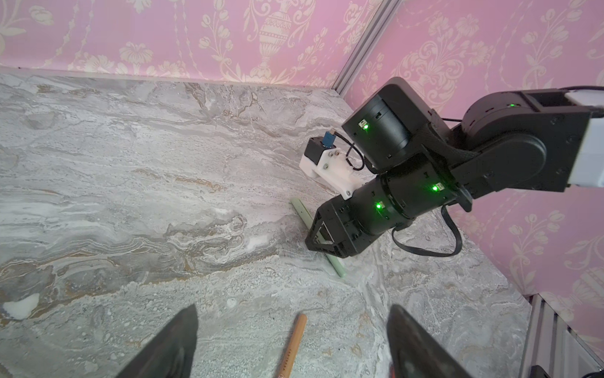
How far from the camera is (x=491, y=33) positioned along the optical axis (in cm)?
55.6

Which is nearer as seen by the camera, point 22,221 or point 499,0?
point 22,221

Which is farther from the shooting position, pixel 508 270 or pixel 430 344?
pixel 508 270

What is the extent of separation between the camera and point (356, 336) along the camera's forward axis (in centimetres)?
33.2

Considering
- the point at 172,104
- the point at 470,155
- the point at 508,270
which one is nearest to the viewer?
the point at 470,155

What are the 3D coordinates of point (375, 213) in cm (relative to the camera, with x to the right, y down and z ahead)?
(7.9, 2.4, 27.5)

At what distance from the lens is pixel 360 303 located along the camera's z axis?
364 millimetres

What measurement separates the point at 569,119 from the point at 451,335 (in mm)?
352

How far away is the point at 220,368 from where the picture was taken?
0.804ft

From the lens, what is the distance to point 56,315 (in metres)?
0.211

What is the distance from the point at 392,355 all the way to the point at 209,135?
40.7cm

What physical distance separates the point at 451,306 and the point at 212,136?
19.52 inches

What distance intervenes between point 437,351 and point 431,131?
184mm

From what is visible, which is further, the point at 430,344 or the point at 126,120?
the point at 126,120

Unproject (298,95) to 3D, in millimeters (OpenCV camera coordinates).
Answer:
(-11, -238, 658)

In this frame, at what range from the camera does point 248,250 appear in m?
0.330

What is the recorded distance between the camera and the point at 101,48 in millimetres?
387

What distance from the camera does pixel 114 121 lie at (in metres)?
0.349

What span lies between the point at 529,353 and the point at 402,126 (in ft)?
1.662

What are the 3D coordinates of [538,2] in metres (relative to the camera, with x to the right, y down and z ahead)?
(0.471, -0.349, 0.497)

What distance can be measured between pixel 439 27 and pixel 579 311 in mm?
673

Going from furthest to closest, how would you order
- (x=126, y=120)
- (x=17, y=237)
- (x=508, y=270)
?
(x=508, y=270) → (x=126, y=120) → (x=17, y=237)

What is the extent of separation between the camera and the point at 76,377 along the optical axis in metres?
0.197
